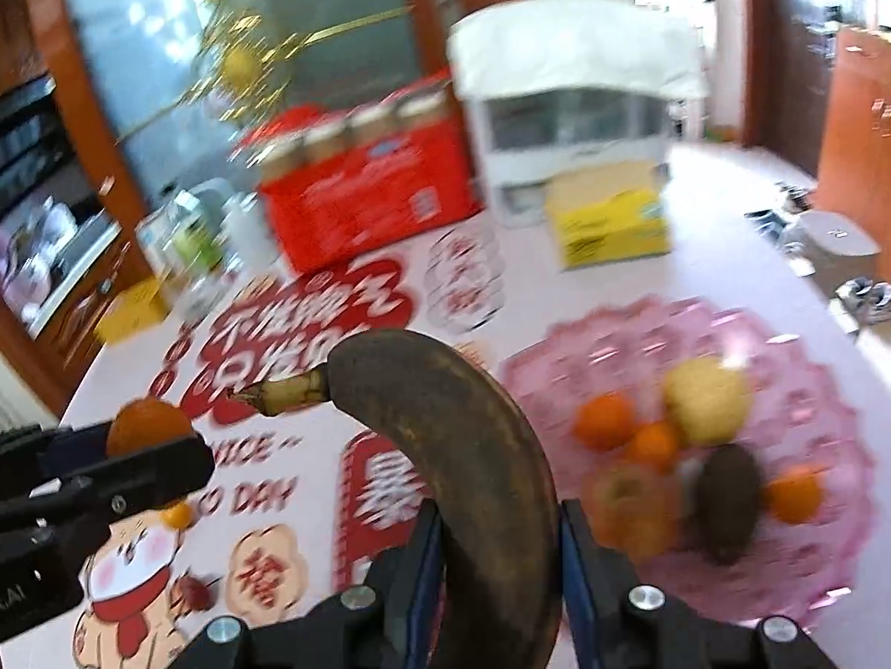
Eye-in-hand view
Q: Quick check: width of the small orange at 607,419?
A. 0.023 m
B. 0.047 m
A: B
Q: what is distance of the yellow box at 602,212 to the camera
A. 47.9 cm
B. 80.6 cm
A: A
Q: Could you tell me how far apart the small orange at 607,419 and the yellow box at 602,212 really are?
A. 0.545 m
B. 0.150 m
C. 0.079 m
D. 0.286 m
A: D
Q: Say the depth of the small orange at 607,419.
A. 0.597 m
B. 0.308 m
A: B
